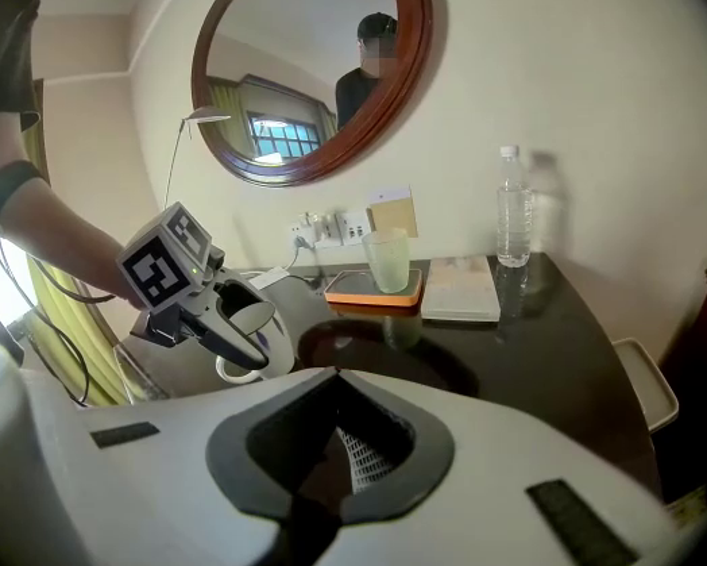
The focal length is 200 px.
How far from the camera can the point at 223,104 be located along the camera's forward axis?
1.448ft

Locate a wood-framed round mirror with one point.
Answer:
(313, 56)

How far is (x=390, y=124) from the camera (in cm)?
35.1

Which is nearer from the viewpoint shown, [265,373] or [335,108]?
[265,373]

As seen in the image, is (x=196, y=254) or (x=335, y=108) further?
(x=335, y=108)

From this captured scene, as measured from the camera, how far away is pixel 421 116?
1.070 feet

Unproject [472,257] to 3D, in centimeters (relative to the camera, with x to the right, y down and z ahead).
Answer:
(24.9, -5.0, 39.0)

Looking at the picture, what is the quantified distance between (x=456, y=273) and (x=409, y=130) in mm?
307

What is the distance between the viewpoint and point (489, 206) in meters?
0.370

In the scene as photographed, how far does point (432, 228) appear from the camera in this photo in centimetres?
44.3

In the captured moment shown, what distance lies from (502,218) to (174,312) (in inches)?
19.96

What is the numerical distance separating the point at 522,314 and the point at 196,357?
57.1cm

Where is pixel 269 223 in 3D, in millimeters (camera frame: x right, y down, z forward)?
(-281, -196, 622)

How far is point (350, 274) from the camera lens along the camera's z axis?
0.457m

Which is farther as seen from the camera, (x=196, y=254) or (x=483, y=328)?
(x=483, y=328)

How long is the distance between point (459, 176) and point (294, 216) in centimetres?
44.8

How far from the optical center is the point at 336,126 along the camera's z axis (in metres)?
0.383

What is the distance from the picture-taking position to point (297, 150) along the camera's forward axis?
44.8 centimetres
